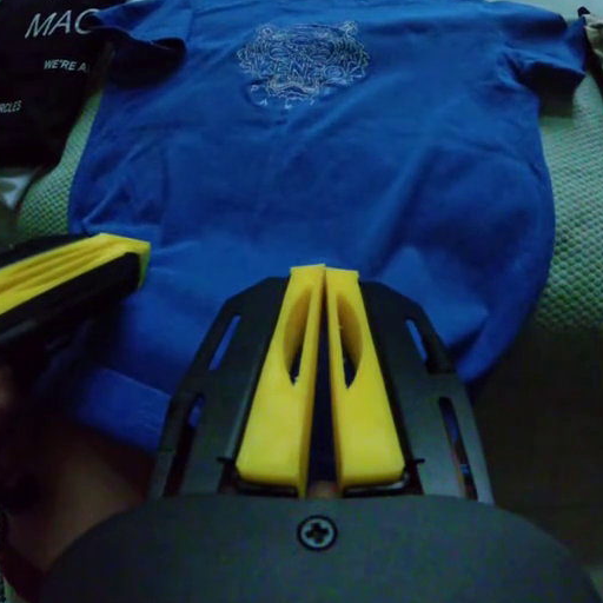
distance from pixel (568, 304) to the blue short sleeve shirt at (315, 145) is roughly 10.4 inches
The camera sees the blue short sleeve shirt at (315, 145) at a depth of 10.9 inches.
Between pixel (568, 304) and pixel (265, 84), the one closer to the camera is pixel (568, 304).
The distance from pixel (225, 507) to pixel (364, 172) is 10.6 inches.
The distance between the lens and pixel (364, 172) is 10.5 inches.
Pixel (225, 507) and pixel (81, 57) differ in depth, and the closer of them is pixel (225, 507).
